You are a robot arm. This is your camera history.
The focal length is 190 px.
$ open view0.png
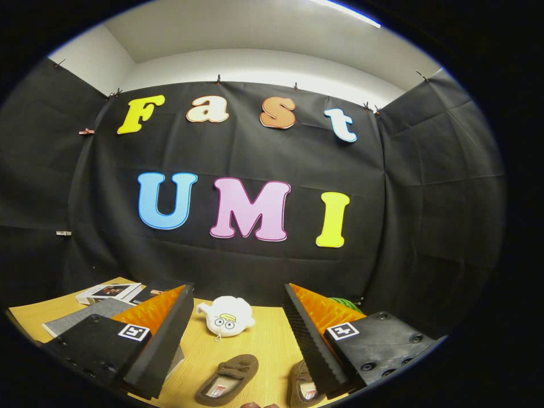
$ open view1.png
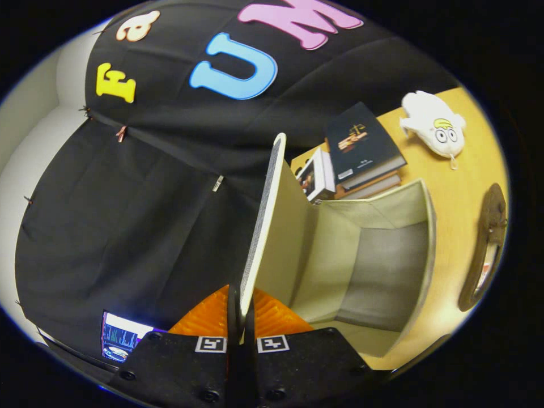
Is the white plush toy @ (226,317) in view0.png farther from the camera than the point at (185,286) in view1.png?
no
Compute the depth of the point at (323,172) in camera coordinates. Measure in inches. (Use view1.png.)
18.3 inches
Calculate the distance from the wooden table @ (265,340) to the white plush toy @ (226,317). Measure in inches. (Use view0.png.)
6.1 inches
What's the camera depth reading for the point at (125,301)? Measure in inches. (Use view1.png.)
23.1 inches
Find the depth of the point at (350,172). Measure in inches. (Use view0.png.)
37.6 inches
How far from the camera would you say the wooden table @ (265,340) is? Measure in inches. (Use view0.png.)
16.6 inches
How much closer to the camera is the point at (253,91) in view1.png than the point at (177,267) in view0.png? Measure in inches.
6.5 inches
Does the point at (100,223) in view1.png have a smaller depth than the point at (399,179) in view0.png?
yes
